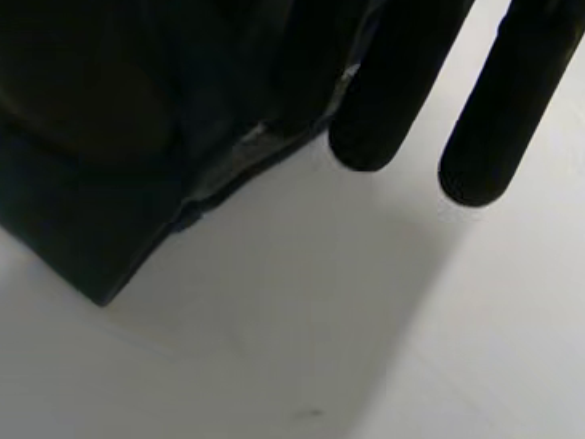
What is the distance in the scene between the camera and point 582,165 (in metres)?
0.247

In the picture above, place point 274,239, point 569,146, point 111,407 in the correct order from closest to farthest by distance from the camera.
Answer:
point 111,407 < point 274,239 < point 569,146

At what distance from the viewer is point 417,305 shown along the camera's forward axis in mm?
164

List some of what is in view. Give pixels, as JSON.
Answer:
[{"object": "cloth", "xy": [77, 229]}]

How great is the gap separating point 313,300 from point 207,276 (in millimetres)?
26

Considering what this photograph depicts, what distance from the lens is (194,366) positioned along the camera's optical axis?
0.129 m

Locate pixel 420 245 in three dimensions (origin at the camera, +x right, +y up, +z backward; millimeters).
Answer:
(36, -7, -179)

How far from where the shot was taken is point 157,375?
0.125 m

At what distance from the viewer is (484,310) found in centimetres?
17.4

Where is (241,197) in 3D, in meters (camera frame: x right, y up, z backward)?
(-0.013, 0.006, -0.159)

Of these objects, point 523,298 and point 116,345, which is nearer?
point 116,345

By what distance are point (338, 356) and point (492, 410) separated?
41mm

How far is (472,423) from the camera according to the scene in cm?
14.9

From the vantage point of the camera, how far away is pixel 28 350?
0.118 m

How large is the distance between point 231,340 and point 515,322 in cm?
8.4

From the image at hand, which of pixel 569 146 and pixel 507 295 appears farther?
pixel 569 146

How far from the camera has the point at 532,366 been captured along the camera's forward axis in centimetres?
16.8

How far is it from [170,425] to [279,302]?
38mm
